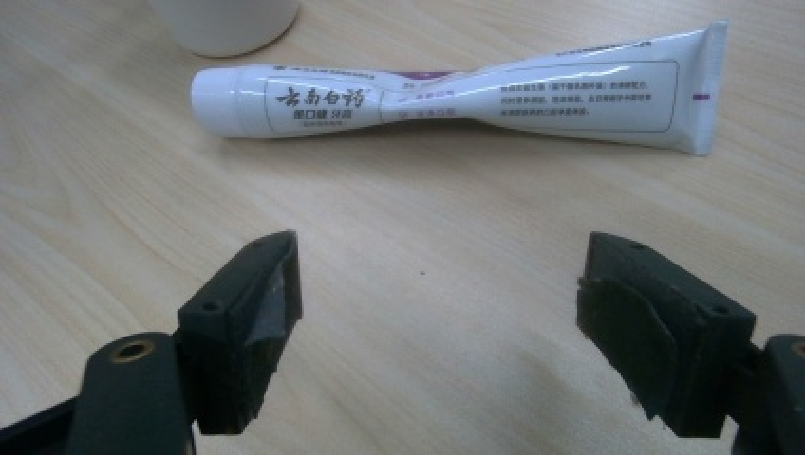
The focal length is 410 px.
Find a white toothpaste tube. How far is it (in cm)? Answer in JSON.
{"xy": [629, 91], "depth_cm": 14.5}
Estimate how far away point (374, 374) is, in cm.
12.6
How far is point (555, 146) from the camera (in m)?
0.164
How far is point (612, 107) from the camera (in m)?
0.147
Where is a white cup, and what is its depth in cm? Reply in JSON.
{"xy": [219, 27], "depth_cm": 19.4}
